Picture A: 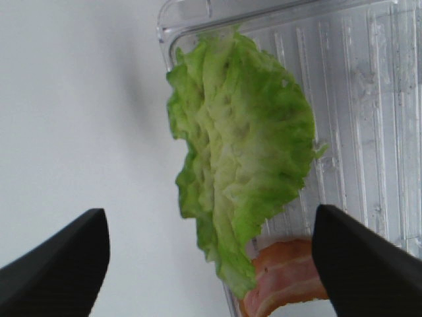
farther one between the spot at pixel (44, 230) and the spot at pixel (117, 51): spot at pixel (44, 230)
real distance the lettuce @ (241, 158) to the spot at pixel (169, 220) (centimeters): 6.4
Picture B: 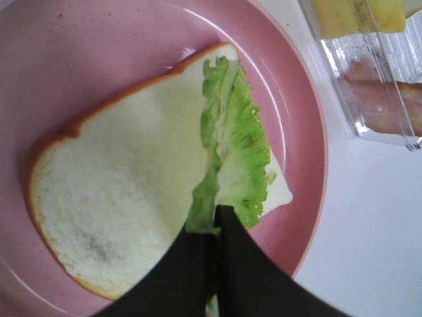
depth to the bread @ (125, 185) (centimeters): 15.4
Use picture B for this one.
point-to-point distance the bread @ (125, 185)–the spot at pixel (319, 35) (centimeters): 18.0
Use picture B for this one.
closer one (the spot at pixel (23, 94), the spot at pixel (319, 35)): spot at pixel (23, 94)
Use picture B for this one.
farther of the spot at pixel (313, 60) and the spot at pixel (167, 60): spot at pixel (313, 60)
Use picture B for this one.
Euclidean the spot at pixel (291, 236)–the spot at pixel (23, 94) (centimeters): 17.5
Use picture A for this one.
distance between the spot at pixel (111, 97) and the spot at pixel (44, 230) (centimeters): 9.6
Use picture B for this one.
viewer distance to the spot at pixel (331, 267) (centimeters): 26.9
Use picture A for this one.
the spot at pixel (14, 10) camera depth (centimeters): 16.4
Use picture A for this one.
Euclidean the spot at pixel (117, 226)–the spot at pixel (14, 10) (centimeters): 12.9
